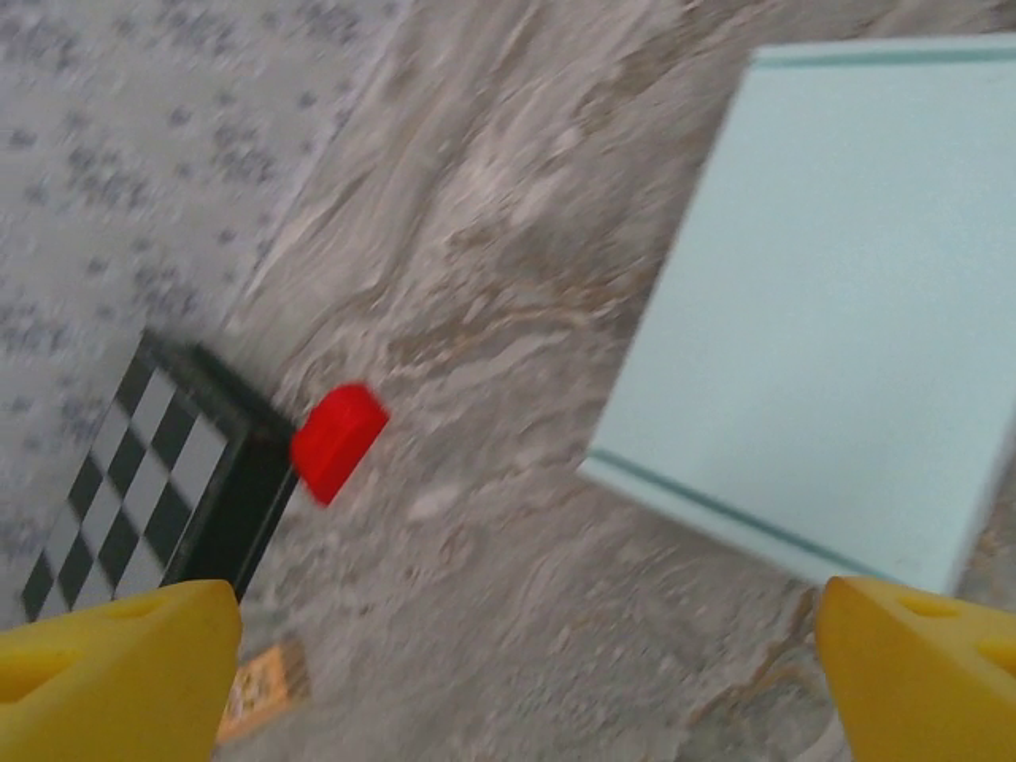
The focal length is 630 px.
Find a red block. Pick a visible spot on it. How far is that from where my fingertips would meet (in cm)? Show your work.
Where the fingertips would meet: at (524, 616), depth ≈ 9.3 cm
Red block: at (340, 429), depth ≈ 32.3 cm
Ahead = object depth − fingertip depth = 32.3 − 9.3 = 23.0 cm
Right of the fingertips ≈ -9.2 cm
Down from the fingertips ≈ -1.0 cm
Straight-line distance = √(ahead² + right² + down²) = √(23.0² + (-9.2)² + (-1.0)²) = 24.8 cm
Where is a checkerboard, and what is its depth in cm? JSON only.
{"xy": [150, 516], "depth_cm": 36.6}
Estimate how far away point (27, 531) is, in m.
0.480
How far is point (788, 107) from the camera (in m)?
0.198
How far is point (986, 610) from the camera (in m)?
0.076
